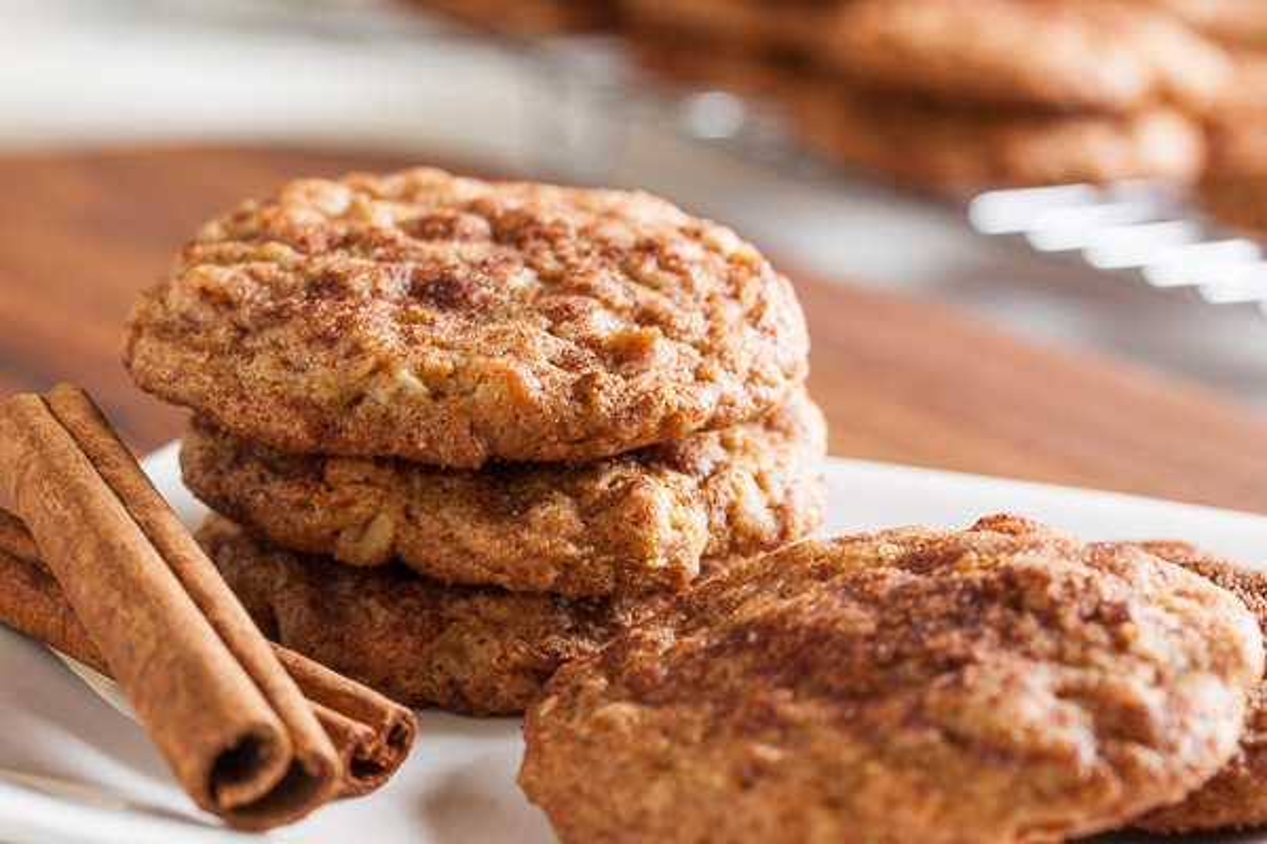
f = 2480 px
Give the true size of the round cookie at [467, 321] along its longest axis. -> My estimate is 73 millimetres.
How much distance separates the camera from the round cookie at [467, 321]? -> The round cookie at [467, 321] sits about 268 millimetres away.
